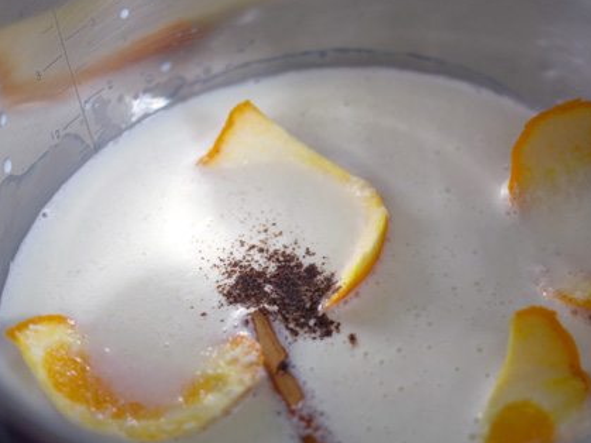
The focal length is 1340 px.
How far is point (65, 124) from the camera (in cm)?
37.0
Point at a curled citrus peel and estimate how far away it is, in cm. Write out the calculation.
Pixel: (117, 411)
Edges: (27, 363), (241, 397)
Span in the image = sqrt((241 - 27)^2 + (397 - 363)^2) = 217 px
True span: about 5.1 cm
Distance from the camera = focal length * true span / span in the image = 1340 * 5.1 / 217 = 31.5 cm
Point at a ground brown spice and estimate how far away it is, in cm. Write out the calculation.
Pixel: (278, 284)
Edges: (227, 253), (339, 323)
Span in the image = sqrt((339 - 227)^2 + (323 - 253)^2) = 132 px
True span: about 3.3 cm
Distance from the camera = focal length * true span / span in the image = 1340 * 3.3 / 132 = 33.5 cm
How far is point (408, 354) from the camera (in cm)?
32.3
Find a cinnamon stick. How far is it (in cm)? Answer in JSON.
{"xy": [295, 401], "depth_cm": 31.2}
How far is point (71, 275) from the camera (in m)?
0.35
